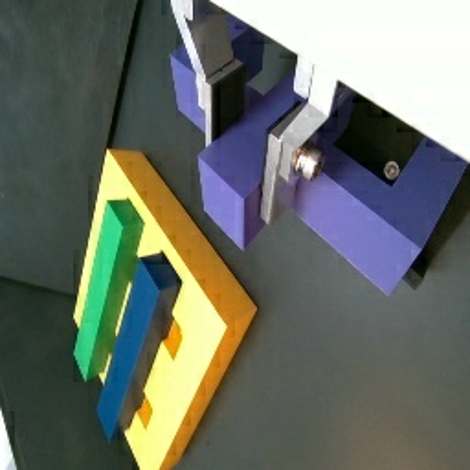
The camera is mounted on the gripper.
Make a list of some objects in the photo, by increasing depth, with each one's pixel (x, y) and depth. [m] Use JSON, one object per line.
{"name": "yellow board", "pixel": [212, 314], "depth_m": 0.265}
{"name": "blue block", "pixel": [147, 318], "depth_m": 0.283}
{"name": "green block", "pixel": [122, 226], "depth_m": 0.300}

